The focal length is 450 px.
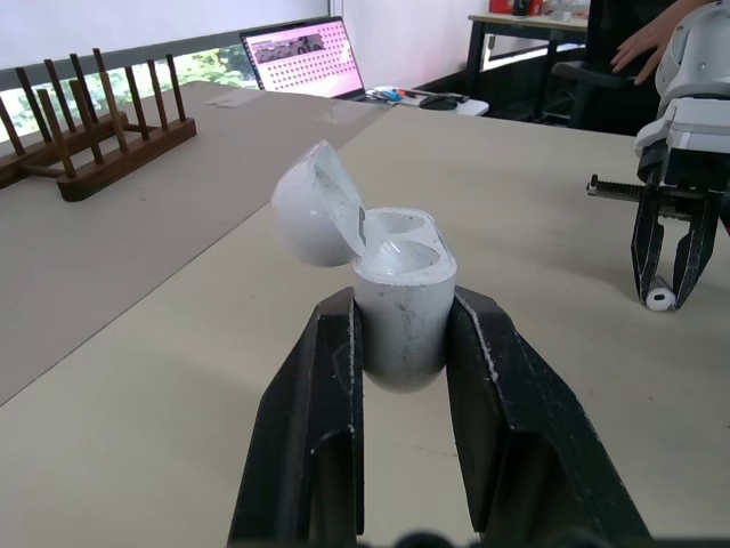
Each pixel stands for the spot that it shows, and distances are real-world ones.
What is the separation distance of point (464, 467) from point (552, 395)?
0.072 ft

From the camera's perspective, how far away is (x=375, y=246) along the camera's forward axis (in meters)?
0.092

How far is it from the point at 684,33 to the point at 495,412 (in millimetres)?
339

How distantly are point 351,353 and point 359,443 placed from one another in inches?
0.54

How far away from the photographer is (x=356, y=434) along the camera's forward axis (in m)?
0.060

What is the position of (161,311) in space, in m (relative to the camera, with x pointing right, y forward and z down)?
(-0.128, 0.280, 0.022)

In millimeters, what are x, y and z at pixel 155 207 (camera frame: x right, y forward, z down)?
(-186, 395, -60)

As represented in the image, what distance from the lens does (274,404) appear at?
66mm

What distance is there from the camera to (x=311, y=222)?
81 mm

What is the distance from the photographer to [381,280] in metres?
0.081

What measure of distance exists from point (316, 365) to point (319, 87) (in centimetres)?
114.0

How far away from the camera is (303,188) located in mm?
80

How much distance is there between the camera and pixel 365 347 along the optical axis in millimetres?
89

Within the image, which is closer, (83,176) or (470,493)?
(470,493)

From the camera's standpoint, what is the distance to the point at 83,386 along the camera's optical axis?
0.230 meters

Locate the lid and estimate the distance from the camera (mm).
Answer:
(311,207), 80 mm

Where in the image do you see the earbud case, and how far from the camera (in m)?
[396, 309], 0.081 m

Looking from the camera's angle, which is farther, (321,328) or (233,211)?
(233,211)

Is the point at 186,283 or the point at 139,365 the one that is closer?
the point at 139,365
